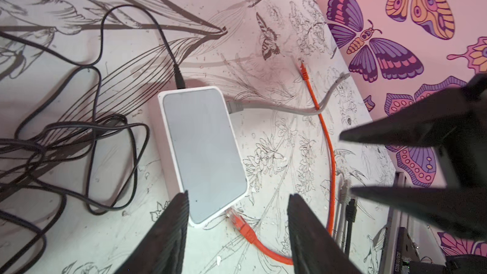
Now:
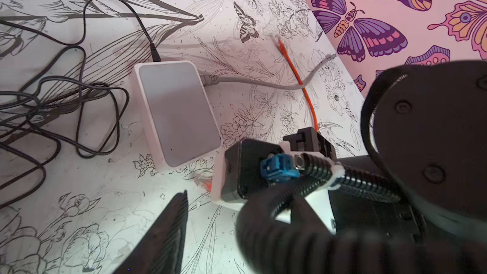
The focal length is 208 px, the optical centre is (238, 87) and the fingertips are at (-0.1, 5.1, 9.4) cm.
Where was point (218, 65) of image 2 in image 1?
[240, 87]
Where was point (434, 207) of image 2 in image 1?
out of view
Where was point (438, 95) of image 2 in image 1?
out of view
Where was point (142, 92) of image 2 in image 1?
[166, 128]
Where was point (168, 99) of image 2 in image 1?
[194, 136]
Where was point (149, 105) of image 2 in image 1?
[173, 145]
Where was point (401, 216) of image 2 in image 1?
out of view
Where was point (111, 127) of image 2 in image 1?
[127, 171]
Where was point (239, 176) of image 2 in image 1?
out of view
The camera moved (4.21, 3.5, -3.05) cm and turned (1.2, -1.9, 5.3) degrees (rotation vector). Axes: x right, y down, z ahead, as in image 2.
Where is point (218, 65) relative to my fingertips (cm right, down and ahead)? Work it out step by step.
Same point in image 1: (240, 87)
Lens distortion: small
With the camera's turn undone = (240, 87) rotated by (-1.2, 1.9, -5.3) degrees = (247, 91)
Shift in x = 247 - 218 = 29 px
Pixels from centre = 247 - 238 = 9 px
Depth = (focal length · move right - pixels from centre · move ahead) / shift = (208 · 4.21 - 9 · (-3.05)) / 29 = (875.68 - (-27.45)) / 29 = 903.13 / 29 = 31.1 cm
Right of the camera ≈ -3.0 cm
Down from the camera ≈ -3.0 cm
From the fingertips = (right, down, depth) - fingertips = (-3.0, -3.0, 31.1) - (-0.1, 5.1, 9.4) = (-2.9, -8.1, 21.7) cm
Would closing now pinch that exact spot? no
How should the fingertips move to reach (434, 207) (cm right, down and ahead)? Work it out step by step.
Same point in image 1: out of view, so can't triangulate
Estimated depth ≈ 7.9 cm
Right of the camera ≈ 7.5 cm
Down from the camera ≈ 4.3 cm
From the fingertips = (right, down, depth) - fingertips = (7.5, 4.3, 7.9) - (-0.1, 5.1, 9.4) = (7.6, -0.8, -1.5) cm
Would closing now pinch that exact spot? no
